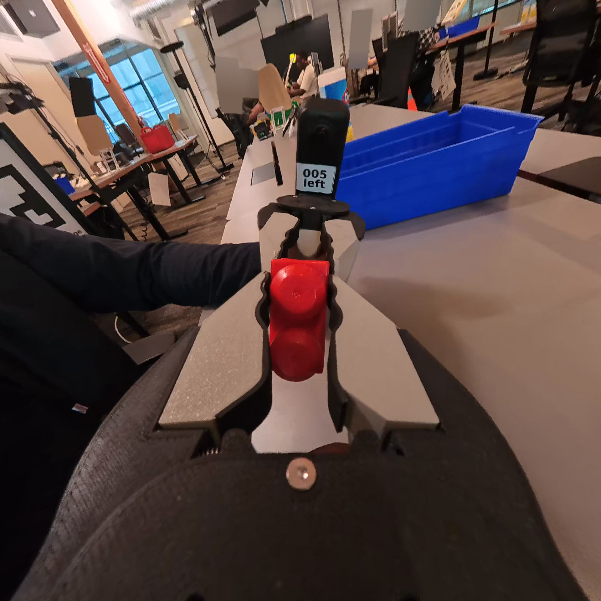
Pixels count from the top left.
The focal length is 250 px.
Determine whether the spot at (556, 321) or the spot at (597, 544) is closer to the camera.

the spot at (597, 544)

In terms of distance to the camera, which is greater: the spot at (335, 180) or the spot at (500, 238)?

the spot at (500, 238)

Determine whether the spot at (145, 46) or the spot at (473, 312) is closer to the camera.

the spot at (473, 312)

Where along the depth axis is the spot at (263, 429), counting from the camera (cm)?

24.0 centimeters

